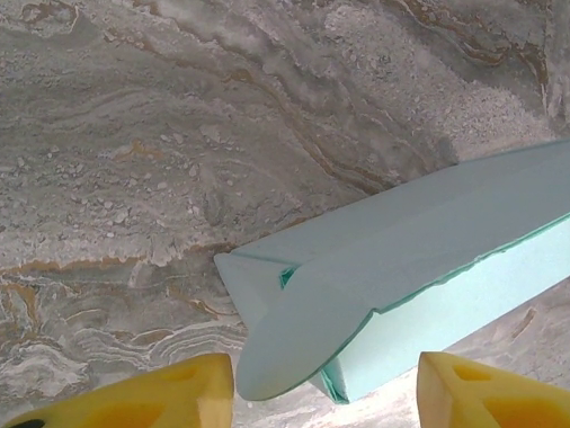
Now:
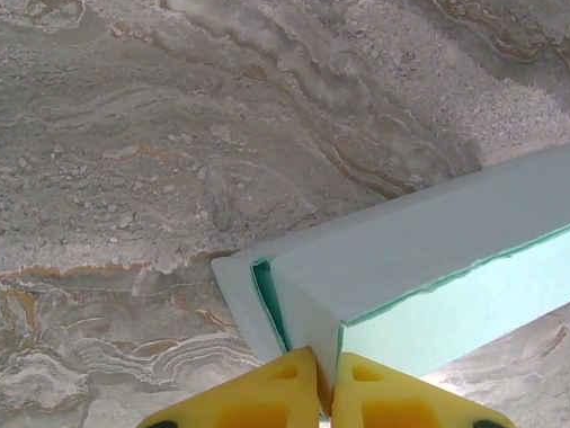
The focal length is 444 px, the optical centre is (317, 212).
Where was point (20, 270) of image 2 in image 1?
[21, 265]
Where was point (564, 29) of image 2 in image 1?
[526, 35]
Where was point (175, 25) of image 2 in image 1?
[165, 30]
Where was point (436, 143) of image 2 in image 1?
[411, 141]
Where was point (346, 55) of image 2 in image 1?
[326, 59]
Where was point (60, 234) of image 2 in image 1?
[58, 230]
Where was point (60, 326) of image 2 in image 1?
[60, 317]
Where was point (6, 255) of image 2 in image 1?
[6, 250]
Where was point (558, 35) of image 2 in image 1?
[520, 40]
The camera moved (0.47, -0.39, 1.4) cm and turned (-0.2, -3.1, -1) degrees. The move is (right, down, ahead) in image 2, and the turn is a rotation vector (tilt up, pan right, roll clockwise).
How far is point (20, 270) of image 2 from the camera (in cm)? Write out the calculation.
Match in image 1: (21, 265)
Lens distortion: small
Without the rotation = (21, 265) rotated by (0.2, 3.1, 1) degrees = (54, 257)
Disparity in x = 54 − 20 = 34 px
Pixels from centre = 54 − 317 = -263 px
Depth = (focal length × move right − pixels from centre × move ahead) / disparity = (444 × 0.47 − (-263) × 1.4) / 34 = (208.68 − (-368.2)) / 34 = 576.88 / 34 = 17.0 cm
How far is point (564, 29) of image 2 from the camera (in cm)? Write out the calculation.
Match in image 1: (526, 35)
Lens distortion: small
Without the rotation = (526, 35) rotated by (0.2, 3.1, 1) degrees = (560, 32)
Disparity in x = 560 − 564 = -4 px, too small to triangulate
Depth ≈ 27.8 cm
